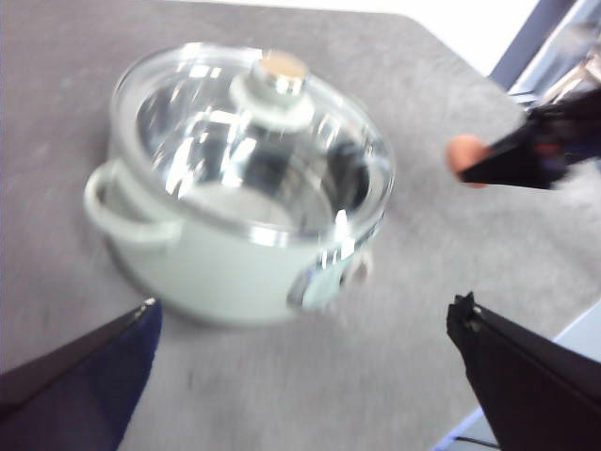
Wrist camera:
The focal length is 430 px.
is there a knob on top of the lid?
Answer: yes, there is
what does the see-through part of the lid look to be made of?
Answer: clear glass
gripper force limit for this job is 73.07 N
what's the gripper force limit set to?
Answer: 73.07 N
What distance is there between the surface at (430, 344) and the pot @ (235, 254) in metres? Tell me briefly.
Answer: The distance is about 0.258 m.
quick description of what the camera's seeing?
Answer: A pale green pot with a clear lid sits on a grey surface, with dark gripper parts at the bottom corners and another dark object holding or tipped with something orange at the right.
Would the pot @ (235, 254) be more than 0.2 m from the camera in this shot?
Answer: Yes
